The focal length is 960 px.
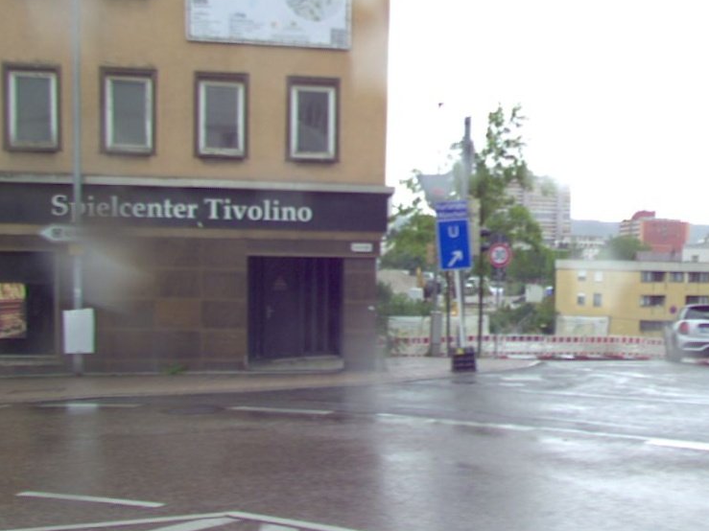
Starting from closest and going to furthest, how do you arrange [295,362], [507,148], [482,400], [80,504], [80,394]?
[482,400] → [80,394] → [80,504] → [295,362] → [507,148]

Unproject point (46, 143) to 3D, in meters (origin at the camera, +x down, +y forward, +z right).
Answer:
(-2.19, 19.16, -5.71)

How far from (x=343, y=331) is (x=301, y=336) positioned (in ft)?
3.23

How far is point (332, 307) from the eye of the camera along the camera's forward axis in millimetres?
22534

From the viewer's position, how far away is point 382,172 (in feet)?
64.2

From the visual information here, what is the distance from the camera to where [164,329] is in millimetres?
19569

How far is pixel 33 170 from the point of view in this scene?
1937 cm

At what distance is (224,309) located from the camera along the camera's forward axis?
19.6 meters

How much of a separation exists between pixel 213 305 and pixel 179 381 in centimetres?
184

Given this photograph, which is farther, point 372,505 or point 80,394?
point 372,505

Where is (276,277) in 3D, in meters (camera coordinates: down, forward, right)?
(0.28, 21.64, -1.66)

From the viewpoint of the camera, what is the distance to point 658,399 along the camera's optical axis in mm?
13317

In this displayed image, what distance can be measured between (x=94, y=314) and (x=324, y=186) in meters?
5.07

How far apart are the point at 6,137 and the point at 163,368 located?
5129 millimetres

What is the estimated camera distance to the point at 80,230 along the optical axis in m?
18.9

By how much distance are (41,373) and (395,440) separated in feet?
36.9

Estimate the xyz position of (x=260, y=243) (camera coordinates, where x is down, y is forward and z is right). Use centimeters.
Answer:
(-39, 1957, -181)

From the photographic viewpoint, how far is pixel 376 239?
19.6 m

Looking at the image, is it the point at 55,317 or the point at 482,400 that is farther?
the point at 55,317

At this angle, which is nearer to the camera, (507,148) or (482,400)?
(482,400)

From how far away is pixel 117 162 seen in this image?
19.4m

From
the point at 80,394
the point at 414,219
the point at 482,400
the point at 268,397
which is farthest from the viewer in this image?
the point at 414,219

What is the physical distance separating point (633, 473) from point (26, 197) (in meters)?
14.3
